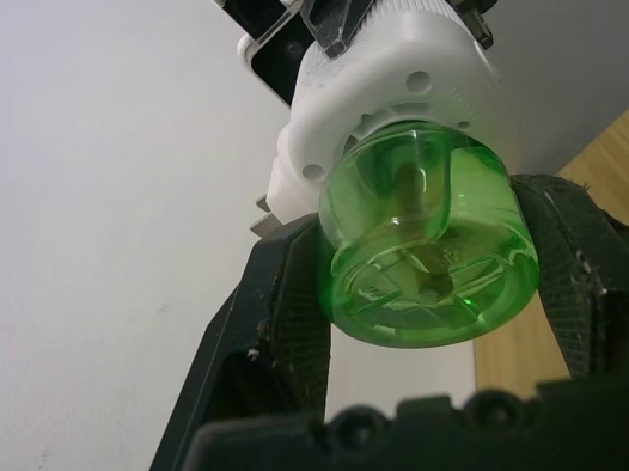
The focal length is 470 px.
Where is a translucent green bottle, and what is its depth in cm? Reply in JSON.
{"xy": [434, 261], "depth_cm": 8.9}
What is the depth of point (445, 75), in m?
0.106
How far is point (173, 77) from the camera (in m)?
0.543
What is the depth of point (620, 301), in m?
0.064
